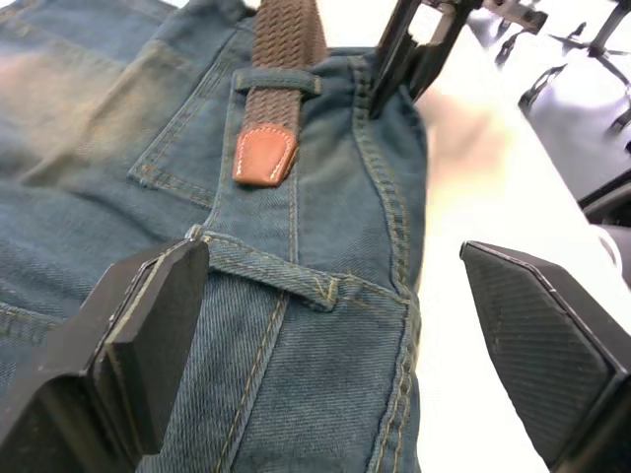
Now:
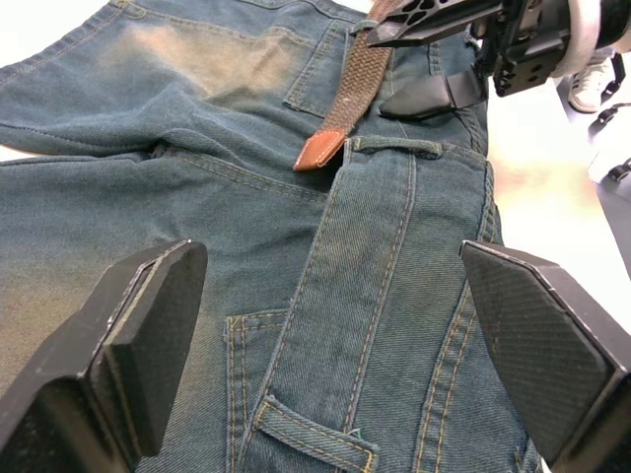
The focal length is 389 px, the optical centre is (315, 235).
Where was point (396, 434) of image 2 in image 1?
[380, 387]
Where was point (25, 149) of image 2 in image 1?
out of view
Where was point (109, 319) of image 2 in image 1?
on the gripper
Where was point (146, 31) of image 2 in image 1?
out of view
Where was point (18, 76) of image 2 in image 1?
out of view
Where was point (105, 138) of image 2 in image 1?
out of view
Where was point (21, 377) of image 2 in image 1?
on the gripper
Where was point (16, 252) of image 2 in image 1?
out of view
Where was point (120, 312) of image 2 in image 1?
on the gripper
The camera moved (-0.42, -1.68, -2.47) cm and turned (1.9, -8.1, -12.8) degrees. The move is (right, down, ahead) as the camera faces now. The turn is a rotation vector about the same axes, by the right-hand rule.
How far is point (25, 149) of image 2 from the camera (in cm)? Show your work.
Same point in image 1: out of view, so can't triangulate
Estimated depth ≈ 29.0 cm
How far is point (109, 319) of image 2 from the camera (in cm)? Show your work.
Same point in image 1: it moves with the camera, so can't triangulate
Estimated depth ≈ 6.2 cm
